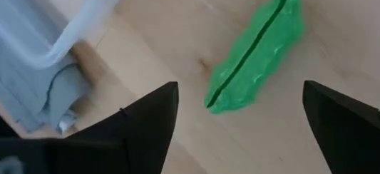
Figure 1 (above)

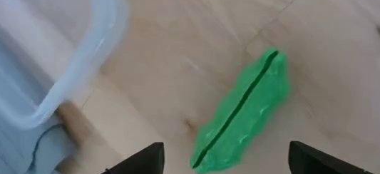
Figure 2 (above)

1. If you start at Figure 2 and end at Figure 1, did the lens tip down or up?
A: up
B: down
B
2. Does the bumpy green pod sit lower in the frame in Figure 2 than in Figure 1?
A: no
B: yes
B
